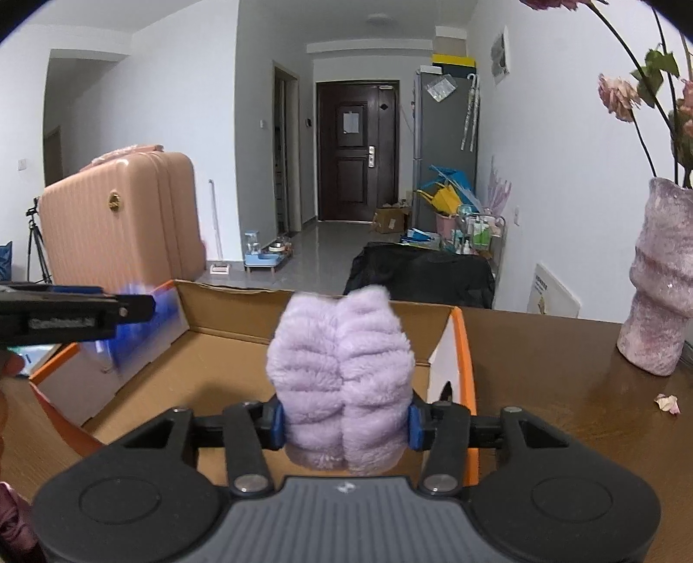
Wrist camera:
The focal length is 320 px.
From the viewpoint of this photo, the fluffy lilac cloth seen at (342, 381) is 111 mm away.
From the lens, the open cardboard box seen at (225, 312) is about 353 mm away.
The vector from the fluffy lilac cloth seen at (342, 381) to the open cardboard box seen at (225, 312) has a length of 279 mm.
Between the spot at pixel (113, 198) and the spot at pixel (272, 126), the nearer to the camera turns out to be the spot at pixel (113, 198).
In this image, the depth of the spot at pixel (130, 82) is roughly 2016 mm.
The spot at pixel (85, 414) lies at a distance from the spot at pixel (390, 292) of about 1008 mm.
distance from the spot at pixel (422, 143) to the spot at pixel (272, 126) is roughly 1564 mm
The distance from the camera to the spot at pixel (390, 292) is 1128 mm.
